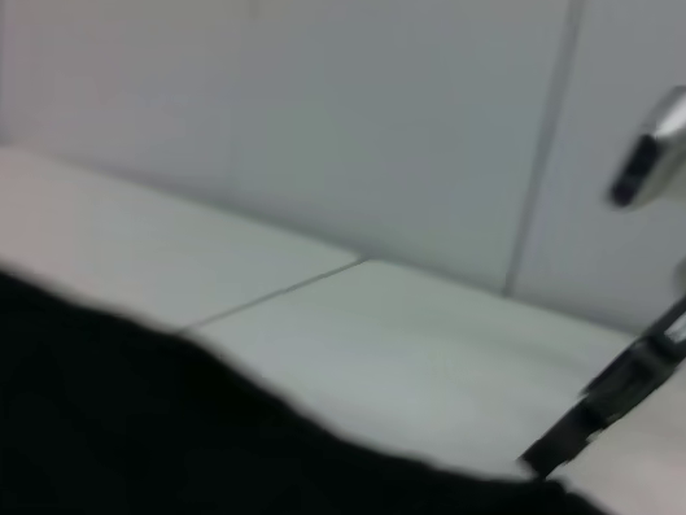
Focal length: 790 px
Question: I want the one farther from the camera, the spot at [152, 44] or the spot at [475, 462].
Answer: The spot at [152, 44].

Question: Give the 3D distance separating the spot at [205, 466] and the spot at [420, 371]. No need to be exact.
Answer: Roughly 23 centimeters.

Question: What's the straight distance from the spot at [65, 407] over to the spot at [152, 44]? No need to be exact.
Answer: Roughly 69 centimeters.

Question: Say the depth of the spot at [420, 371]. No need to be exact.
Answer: Roughly 60 centimeters.

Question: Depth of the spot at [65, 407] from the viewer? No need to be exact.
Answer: Roughly 45 centimeters.

